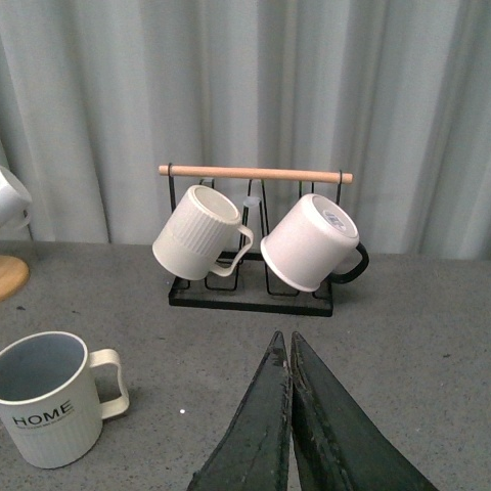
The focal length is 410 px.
Determine whether the mug located at x=314, y=239 is narrower than 10 inches. Return a boolean.
True
How far is the mug located at x=314, y=239 away from the cup located at x=39, y=383?
12 inches.
Tell me the distance between the camera and the cup located at x=39, y=383.
15 inches.
What depth does the camera see the mug located at x=314, y=239 at?
18 inches.
